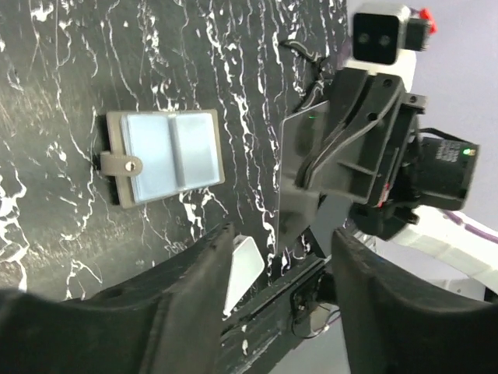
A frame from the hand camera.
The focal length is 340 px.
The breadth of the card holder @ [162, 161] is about 10 centimeters.
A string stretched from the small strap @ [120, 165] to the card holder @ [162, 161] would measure 6 centimeters.
